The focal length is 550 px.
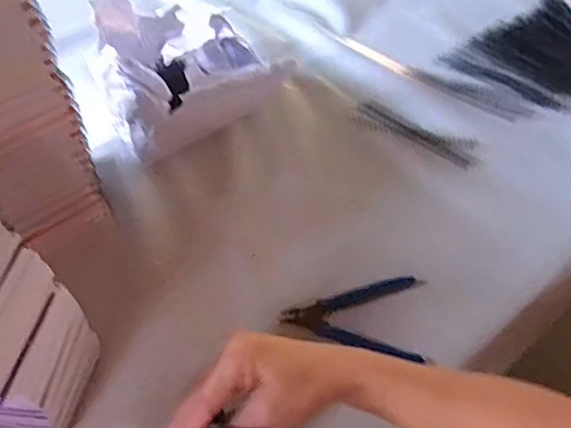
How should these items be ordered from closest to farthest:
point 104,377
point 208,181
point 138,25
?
point 104,377
point 208,181
point 138,25

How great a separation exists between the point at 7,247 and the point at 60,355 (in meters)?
0.110

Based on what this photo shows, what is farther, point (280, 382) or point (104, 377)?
point (104, 377)

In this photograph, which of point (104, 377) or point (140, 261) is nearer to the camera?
point (104, 377)

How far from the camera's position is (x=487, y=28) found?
0.731 metres

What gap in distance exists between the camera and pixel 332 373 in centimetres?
35.4

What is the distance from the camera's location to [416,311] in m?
0.489

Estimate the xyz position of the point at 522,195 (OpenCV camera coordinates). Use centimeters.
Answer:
(25.6, -2.0, 58.9)

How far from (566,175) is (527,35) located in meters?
0.218

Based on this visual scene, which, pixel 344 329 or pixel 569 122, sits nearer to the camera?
pixel 344 329

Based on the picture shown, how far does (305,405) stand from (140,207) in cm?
29.3

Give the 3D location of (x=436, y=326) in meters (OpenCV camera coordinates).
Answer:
(0.134, 0.100, 0.485)

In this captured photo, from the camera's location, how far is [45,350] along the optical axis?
0.392 meters

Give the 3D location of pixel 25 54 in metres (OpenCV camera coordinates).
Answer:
(-0.182, -0.111, 0.380)

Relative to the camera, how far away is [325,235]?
52.6 centimetres

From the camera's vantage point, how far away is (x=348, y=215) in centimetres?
53.9

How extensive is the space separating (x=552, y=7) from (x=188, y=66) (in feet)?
1.664

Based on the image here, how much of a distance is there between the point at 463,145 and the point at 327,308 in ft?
0.857

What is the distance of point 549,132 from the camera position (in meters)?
0.630

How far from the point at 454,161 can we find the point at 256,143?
21.8cm

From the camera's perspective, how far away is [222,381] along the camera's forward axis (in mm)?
343

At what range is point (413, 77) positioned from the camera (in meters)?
0.685

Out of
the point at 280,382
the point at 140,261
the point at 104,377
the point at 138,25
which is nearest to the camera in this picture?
the point at 280,382
